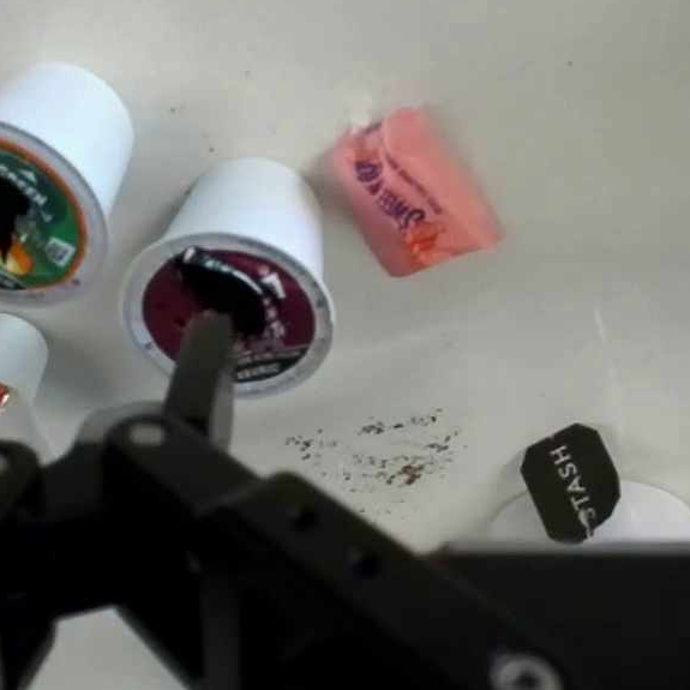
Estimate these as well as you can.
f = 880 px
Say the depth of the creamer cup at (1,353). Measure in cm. The depth is 25.7 centimeters.
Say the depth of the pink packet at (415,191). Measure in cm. The depth is 22.1 centimeters.
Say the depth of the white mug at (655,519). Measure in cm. The depth is 27.6 centimeters.
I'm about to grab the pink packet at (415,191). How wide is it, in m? Close to 0.032 meters.
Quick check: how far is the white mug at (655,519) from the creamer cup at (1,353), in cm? 20.7 centimeters
